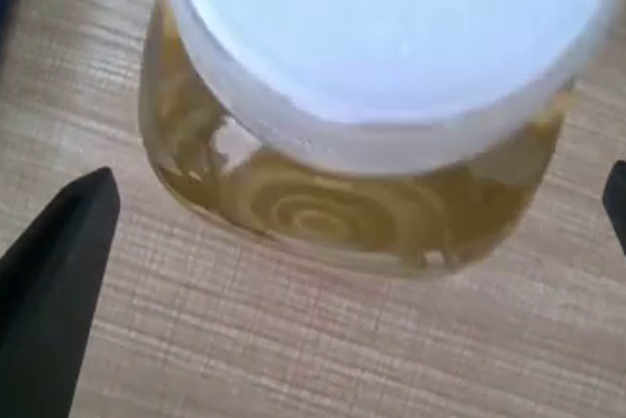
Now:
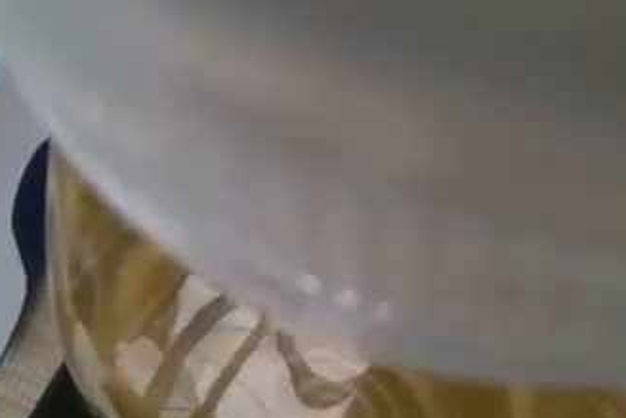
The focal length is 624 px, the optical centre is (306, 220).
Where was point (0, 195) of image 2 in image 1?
out of view
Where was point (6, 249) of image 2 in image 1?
out of view
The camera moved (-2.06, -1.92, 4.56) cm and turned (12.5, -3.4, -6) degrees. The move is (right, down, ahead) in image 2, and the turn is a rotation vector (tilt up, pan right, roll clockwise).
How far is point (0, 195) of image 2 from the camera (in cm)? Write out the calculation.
In image 1: out of view, so can't triangulate
Depth by eye ≈ 15.3 cm
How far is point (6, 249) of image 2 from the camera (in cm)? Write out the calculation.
In image 1: out of view, so can't triangulate
Depth by eye ≈ 16.1 cm
